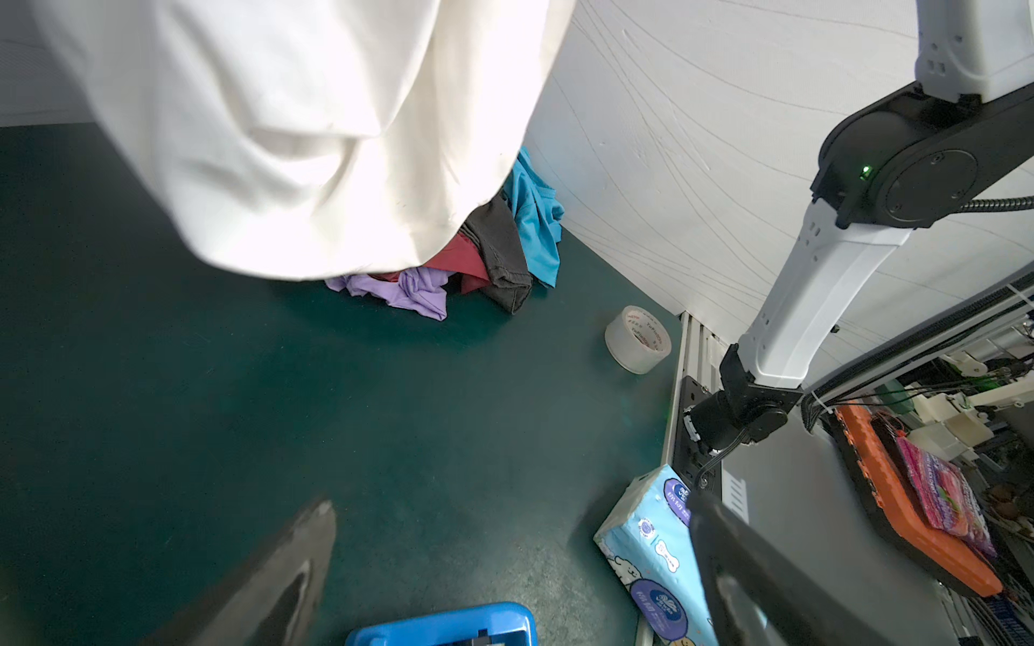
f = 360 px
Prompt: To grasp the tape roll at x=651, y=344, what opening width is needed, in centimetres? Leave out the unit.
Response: 9.1

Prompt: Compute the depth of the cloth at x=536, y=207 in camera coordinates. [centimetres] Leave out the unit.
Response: 58.7

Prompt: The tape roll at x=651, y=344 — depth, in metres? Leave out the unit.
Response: 0.618

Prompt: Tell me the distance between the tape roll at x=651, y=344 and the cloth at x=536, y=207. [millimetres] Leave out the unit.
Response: 290

